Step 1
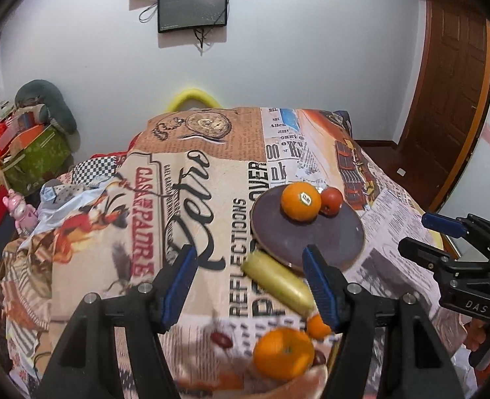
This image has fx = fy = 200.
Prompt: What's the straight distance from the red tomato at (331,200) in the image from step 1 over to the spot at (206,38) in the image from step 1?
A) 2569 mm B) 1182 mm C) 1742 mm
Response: B

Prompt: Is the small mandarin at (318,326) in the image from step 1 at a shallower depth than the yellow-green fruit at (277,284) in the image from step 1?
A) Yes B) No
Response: A

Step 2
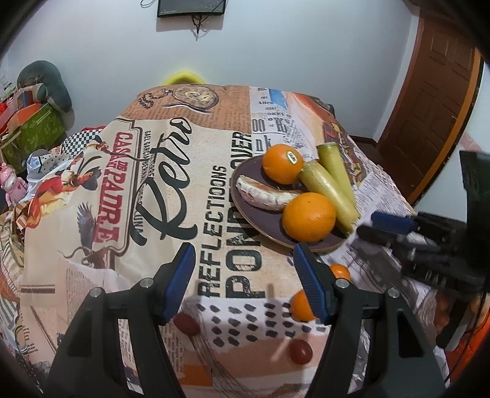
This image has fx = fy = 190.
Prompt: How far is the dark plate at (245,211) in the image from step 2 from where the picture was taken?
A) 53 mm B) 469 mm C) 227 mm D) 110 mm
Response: C

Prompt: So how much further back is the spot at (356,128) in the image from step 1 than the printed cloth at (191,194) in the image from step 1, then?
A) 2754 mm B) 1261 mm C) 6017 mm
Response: B

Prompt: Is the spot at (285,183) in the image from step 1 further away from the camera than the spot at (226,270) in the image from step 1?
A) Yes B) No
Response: A

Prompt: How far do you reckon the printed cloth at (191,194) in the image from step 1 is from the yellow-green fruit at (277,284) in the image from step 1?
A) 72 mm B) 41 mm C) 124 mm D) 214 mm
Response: D

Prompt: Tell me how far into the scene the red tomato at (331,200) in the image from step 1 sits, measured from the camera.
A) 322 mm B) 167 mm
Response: A

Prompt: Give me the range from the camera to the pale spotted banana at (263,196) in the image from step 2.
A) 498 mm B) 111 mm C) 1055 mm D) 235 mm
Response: D

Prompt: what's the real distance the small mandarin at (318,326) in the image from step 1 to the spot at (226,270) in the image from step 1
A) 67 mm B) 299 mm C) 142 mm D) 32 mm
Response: C

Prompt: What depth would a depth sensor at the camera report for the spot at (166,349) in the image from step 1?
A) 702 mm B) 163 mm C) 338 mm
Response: B

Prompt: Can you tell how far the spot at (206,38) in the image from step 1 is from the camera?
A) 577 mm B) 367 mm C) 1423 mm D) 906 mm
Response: D

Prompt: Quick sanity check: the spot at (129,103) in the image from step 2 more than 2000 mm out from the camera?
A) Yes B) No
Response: B

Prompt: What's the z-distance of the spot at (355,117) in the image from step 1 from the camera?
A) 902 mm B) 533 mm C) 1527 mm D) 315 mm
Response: C

